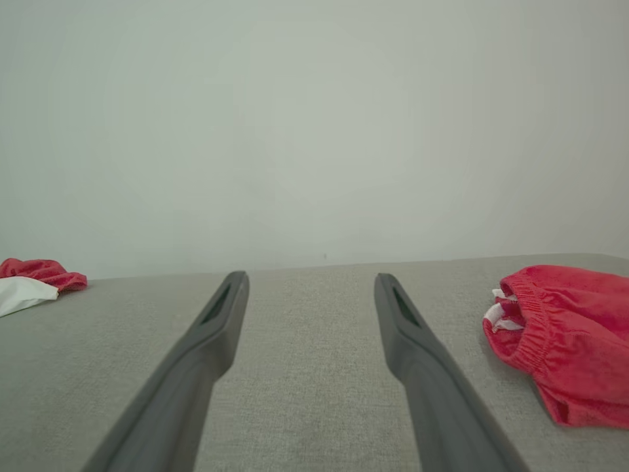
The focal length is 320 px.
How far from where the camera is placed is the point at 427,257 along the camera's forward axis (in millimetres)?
640

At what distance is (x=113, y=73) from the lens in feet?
1.983

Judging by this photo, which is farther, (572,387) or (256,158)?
(256,158)

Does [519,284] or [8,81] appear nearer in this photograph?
[519,284]

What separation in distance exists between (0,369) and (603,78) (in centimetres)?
86.4

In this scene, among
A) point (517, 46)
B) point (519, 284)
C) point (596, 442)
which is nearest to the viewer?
point (596, 442)

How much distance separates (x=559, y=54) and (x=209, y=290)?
618 mm

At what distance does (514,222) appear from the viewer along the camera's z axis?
1.913 ft

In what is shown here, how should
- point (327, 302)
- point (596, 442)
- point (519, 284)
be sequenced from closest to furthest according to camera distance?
point (596, 442) < point (519, 284) < point (327, 302)

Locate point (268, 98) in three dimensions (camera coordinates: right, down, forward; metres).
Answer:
(-0.082, -0.245, 0.576)

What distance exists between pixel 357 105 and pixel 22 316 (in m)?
0.591

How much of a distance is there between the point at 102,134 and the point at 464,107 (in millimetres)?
697

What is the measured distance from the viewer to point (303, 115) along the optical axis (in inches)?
22.64

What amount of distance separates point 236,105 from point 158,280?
1.108ft

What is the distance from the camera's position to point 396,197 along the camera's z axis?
60.2cm

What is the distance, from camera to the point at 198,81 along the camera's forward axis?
0.587 meters

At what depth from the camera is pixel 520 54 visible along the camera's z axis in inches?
18.83

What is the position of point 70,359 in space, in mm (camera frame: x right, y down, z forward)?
(-254, 129, 329)

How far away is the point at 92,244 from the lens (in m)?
0.769

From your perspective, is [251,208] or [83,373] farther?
[251,208]

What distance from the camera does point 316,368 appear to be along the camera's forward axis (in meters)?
0.267

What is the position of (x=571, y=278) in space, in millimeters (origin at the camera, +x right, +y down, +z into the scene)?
(212, 36, 262)

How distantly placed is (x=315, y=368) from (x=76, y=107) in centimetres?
71.7
